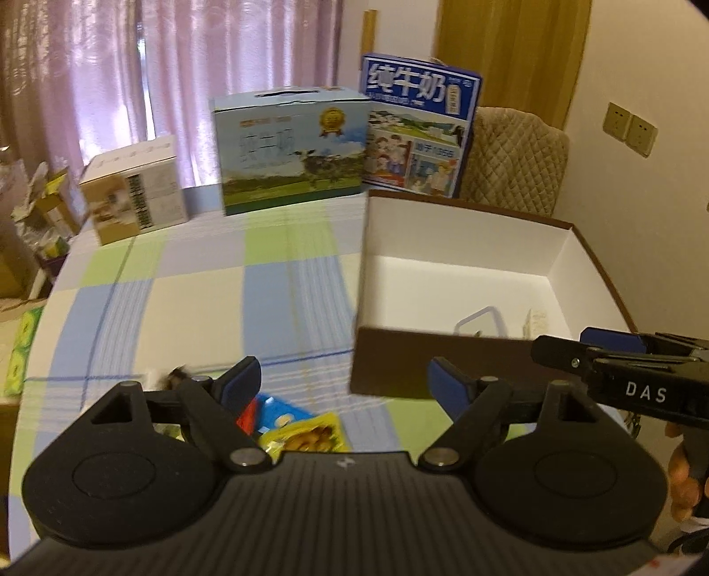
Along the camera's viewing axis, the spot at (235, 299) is 44 cm out.
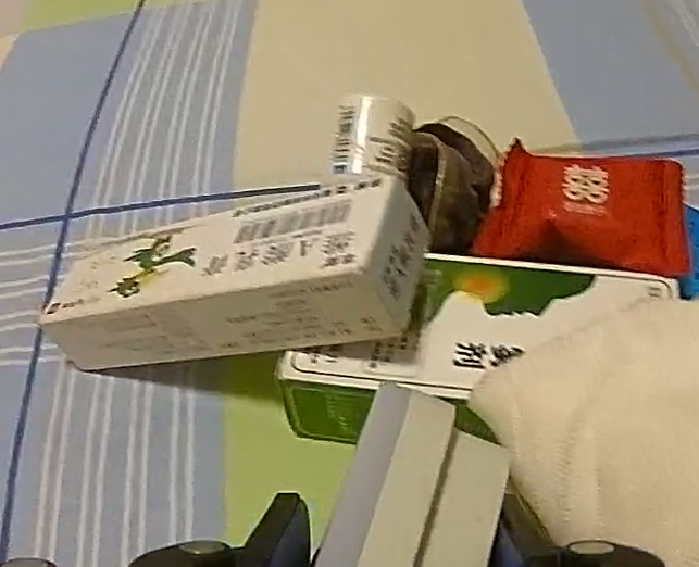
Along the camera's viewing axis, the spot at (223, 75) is 39 cm out.
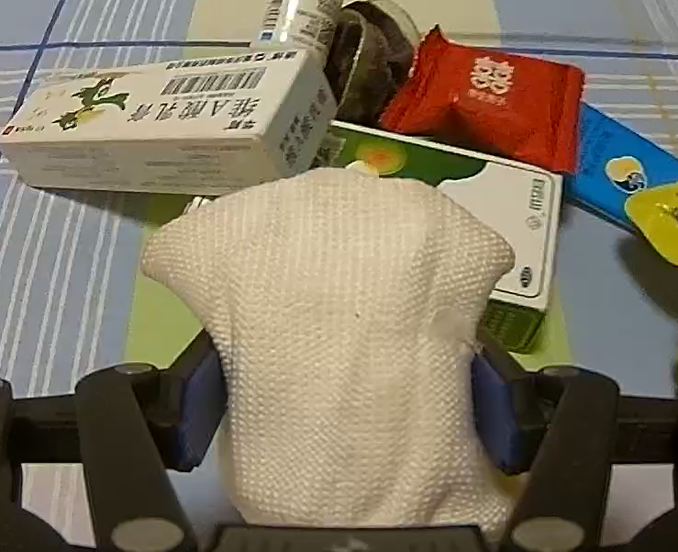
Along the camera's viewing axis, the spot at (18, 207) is 25 cm out.
